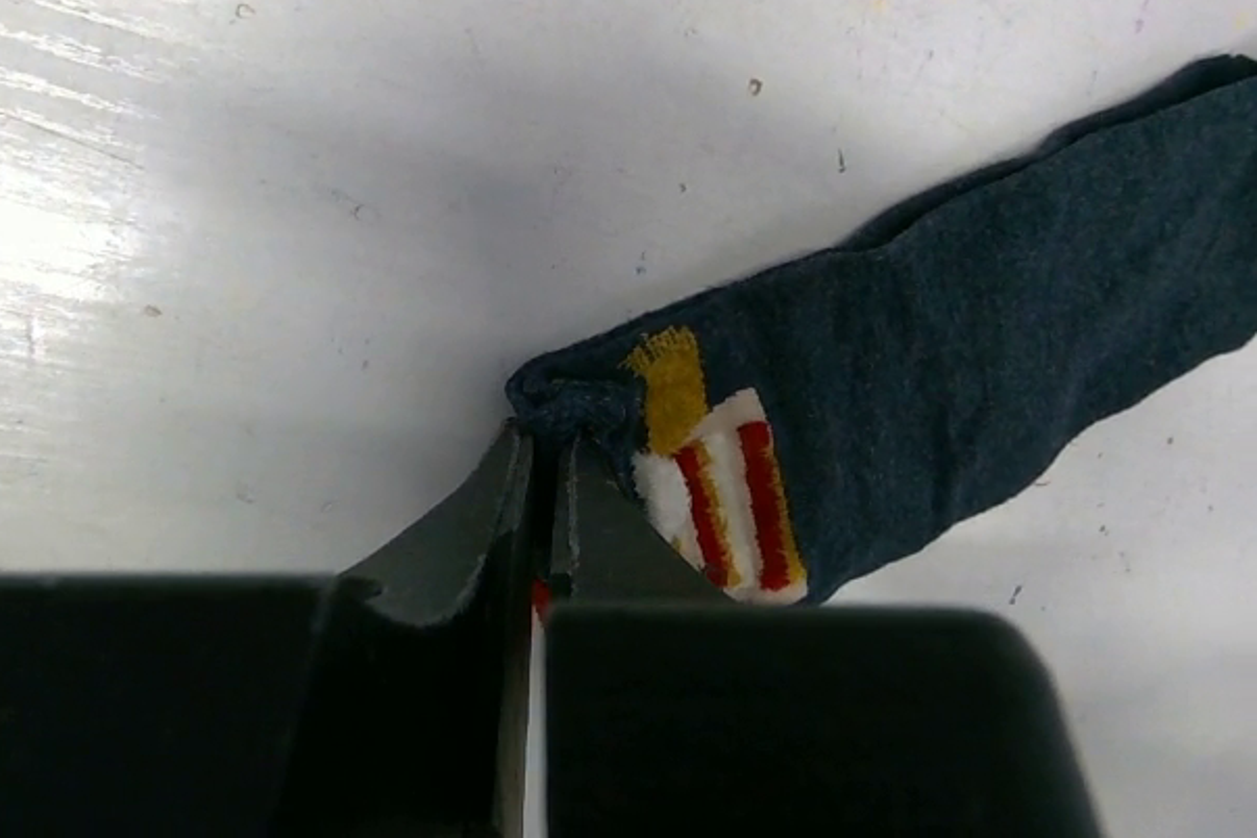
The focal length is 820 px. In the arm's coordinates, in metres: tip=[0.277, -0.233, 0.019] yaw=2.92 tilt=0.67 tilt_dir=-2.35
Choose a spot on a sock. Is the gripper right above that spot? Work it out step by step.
Sock: at (805, 420)
Going straight down, the gripper lands at: (534, 416)
Error right in the image: about 0.055 m
Error up in the image: about -0.004 m
Image right, in the arm's axes = (cos(yaw), sin(yaw)) = (cos(2.92), sin(2.92)) = (-0.976, 0.220)
Image up, in the arm's axes = (-sin(yaw), cos(yaw)) = (-0.220, -0.976)
Move = error right * image right + error up * image up = 0.055 * (-0.976, 0.220) + (-0.004) * (-0.220, -0.976) = (-0.053, 0.016) m
Target = tip + move = (0.277, -0.233) + (-0.053, 0.016) = (0.224, -0.217) m
Distance to move = sqrt((-0.053)^2 + 0.016^2) = 0.055 m
Lined up (within 0.02 m)? 0.055 >= 0.02, so no
